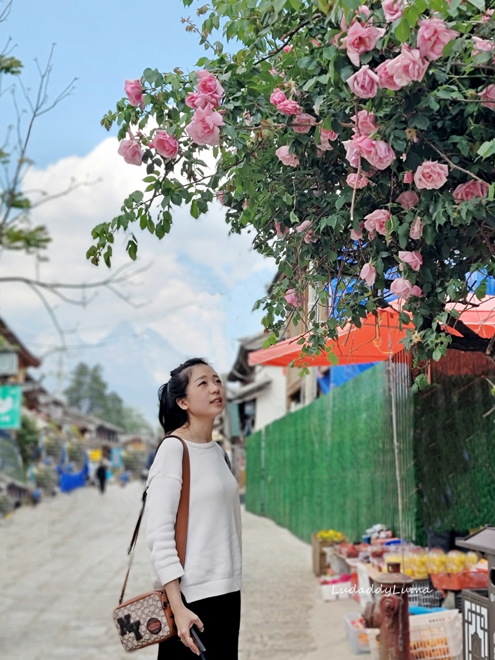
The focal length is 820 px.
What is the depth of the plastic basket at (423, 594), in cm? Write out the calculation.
Opposite edges: (408, 594), (442, 594)
True size ≈ 26.7 cm
Size in the image = 442 − 408 = 34 px
Distance = focal length × true size / size in the image = 820 × 26.7 / 34 = 643.9 cm
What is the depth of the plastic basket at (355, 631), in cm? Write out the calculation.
Opposite edges: (352, 613), (361, 653)
True size ≈ 32.2 cm
Size in the image = √((361 − 352)² + (653 − 613)²) = 41 px
Distance = focal length × true size / size in the image = 820 × 32.2 / 41 = 644.0 cm
